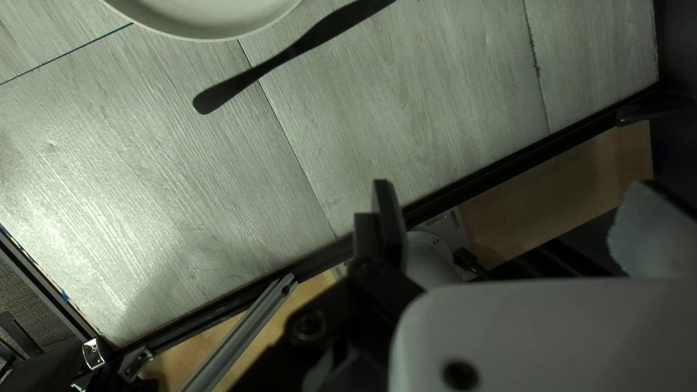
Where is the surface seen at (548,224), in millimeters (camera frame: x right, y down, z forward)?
(295, 45, 566)

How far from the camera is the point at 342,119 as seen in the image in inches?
17.60

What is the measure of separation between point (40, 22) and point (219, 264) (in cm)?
29.8

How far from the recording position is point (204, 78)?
401mm

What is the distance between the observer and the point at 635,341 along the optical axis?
0.071m

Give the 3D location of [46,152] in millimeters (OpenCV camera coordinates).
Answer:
(-298, -42, 393)

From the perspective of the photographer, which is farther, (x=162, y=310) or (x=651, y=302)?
(x=162, y=310)

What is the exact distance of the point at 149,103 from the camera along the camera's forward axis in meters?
0.397

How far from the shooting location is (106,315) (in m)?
0.468

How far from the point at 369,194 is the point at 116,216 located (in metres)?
0.288

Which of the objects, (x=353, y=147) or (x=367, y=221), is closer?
(x=367, y=221)

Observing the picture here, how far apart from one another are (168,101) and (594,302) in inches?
16.22

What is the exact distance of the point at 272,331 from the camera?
0.532 metres

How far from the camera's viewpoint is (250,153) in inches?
17.22

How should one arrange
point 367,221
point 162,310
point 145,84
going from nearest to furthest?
point 367,221, point 145,84, point 162,310

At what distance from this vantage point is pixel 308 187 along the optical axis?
467 mm

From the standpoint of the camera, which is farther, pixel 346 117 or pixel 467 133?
pixel 467 133

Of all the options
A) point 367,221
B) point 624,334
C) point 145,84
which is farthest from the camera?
point 145,84

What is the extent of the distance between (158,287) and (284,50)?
1.026 feet

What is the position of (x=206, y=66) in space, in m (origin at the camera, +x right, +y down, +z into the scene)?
(-0.139, -0.129, 0.397)

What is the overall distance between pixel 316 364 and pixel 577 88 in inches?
21.04

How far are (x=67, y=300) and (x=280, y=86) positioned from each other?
0.348 meters

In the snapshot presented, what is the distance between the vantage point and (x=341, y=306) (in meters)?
0.104
